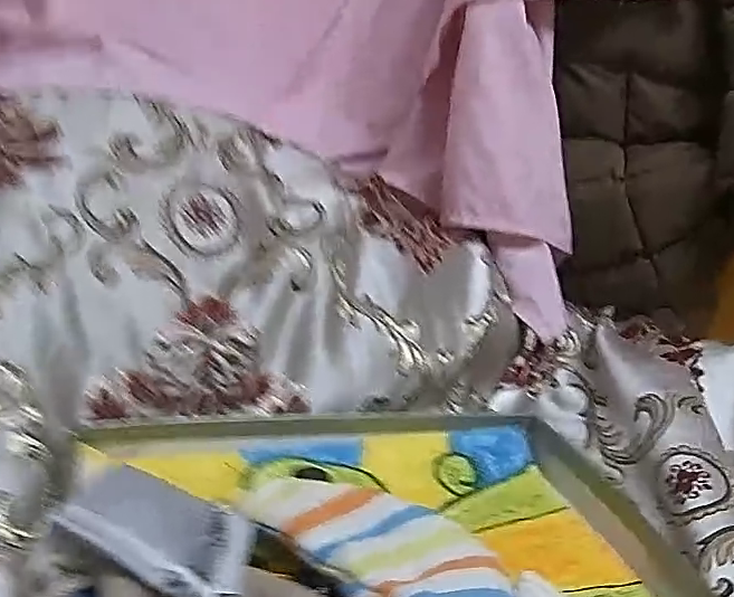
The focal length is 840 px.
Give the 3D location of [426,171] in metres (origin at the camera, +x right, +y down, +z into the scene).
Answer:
(0.062, -0.135, 0.878)

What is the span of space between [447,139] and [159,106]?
28.6cm

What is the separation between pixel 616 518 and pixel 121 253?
15.55 inches

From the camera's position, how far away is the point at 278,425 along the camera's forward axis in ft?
1.856

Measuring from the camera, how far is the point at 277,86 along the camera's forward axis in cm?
97.9

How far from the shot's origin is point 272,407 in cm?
58.1

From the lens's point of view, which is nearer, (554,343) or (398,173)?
(554,343)

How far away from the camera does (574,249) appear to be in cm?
83.4

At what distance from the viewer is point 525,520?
21.91 inches

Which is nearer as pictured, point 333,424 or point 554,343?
point 333,424

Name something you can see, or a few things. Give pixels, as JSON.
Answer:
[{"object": "white cord", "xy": [197, 585]}]

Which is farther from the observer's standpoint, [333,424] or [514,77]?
[514,77]

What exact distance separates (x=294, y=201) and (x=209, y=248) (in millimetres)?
92

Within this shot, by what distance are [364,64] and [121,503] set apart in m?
0.754

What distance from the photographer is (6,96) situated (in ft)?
2.177

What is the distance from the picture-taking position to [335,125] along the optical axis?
997 mm

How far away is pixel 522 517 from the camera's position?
560 millimetres

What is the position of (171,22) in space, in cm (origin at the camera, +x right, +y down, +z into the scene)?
(-22.0, -32.4, 91.6)
